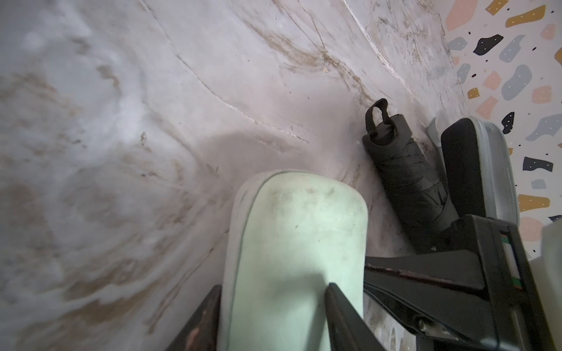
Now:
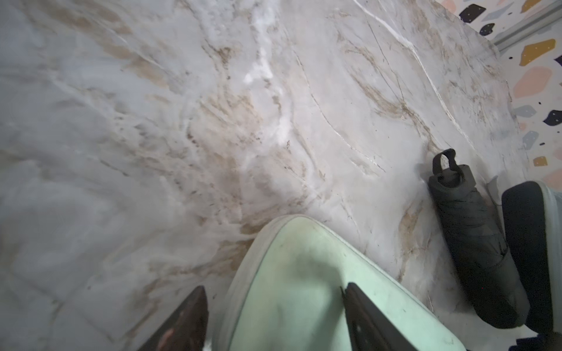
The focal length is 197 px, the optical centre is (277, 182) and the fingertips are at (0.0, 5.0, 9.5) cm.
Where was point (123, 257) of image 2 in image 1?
out of view
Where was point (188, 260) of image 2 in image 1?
out of view
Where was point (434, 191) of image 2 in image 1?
[370, 151]
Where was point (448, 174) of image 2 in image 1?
[381, 129]
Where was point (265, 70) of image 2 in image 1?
[74, 24]
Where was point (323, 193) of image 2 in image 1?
[219, 194]
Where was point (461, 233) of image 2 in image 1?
[402, 192]
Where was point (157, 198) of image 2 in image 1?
out of view
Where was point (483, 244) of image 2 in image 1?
[424, 199]
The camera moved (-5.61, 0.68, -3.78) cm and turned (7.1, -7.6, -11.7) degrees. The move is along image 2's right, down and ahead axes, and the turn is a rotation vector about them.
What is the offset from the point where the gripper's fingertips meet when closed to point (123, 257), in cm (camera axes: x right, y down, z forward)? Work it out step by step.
Same point in image 1: out of view, so can't triangulate
Depth by eye ≈ 9.1 cm
Right of the camera ≈ -7.1 cm
Down from the camera ≈ 3.3 cm
From the fingertips = (right, down, depth) - fingertips = (-7.1, 3.3, 9.1) - (0.0, 5.0, 9.5) = (-7.1, -1.7, -0.4) cm
If I closed now, would that point be between the fingertips? no
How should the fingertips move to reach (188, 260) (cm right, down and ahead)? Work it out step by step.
Same point in image 1: out of view, so can't triangulate
Depth by eye ≈ 10.3 cm
Right of the camera ≈ -4.6 cm
Down from the camera ≈ 3.8 cm
From the fingertips = (right, down, depth) - fingertips = (-4.6, 3.8, 10.3) - (0.0, 5.0, 9.5) = (-4.6, -1.2, 0.8) cm
If I closed now, would that point be between the fingertips? maybe
